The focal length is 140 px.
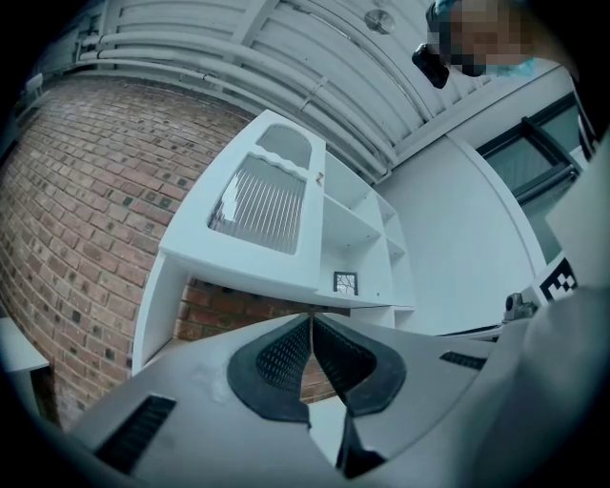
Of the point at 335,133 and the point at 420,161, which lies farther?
the point at 420,161

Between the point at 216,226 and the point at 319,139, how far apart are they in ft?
1.877

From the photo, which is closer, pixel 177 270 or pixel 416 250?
pixel 177 270

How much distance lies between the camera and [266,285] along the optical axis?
0.958 feet

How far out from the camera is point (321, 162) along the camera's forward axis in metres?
0.471

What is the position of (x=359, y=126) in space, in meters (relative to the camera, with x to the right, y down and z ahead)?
(0.421, -0.934, 0.926)

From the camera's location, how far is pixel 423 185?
1.090 m

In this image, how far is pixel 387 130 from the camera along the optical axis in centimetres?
120.1

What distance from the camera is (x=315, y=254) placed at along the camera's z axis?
31.1cm

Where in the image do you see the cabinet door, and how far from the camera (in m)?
(268, 195), 0.313 m

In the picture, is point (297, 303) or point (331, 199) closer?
point (331, 199)

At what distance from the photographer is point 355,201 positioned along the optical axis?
2.828 ft

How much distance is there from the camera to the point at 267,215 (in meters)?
0.294

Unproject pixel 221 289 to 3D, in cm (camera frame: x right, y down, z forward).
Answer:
(-29.8, 16.2, 44.7)

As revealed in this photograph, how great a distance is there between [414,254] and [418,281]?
231mm

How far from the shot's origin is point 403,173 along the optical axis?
1314mm

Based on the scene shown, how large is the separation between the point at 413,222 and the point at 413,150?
824mm
